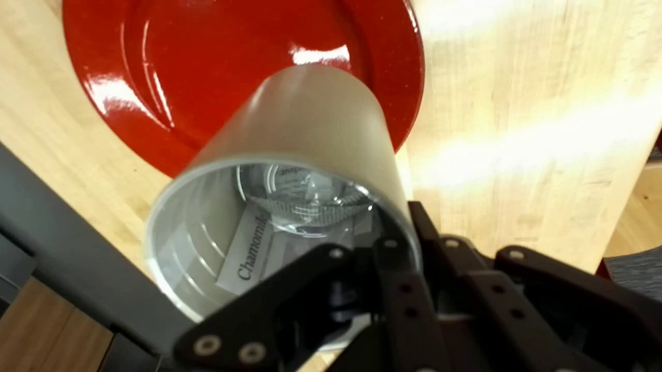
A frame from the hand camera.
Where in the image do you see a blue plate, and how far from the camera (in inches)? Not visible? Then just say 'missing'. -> missing
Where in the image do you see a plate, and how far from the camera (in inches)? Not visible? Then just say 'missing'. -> (217, 57), 11.4 in
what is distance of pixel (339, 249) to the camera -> 4.7 in
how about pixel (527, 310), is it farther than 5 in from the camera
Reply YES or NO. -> NO
